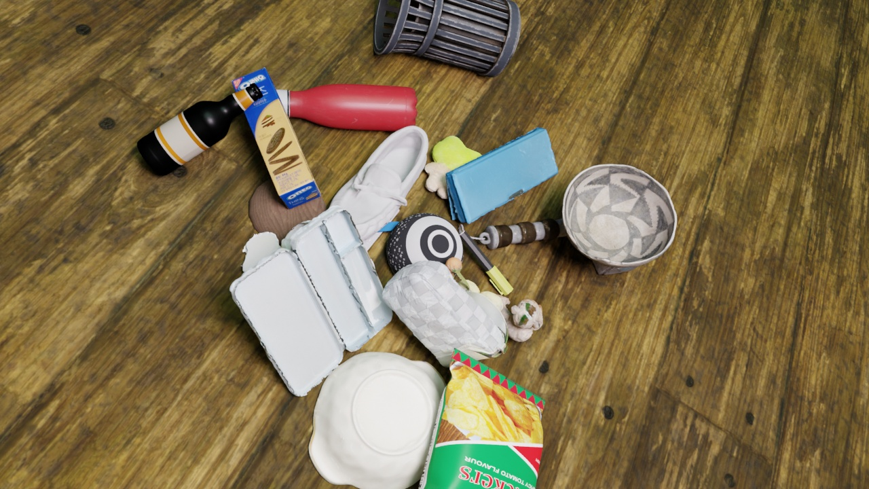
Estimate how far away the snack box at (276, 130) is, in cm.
90.8
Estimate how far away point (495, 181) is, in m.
1.034
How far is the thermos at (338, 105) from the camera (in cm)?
100.9
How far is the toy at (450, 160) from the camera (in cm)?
105.1
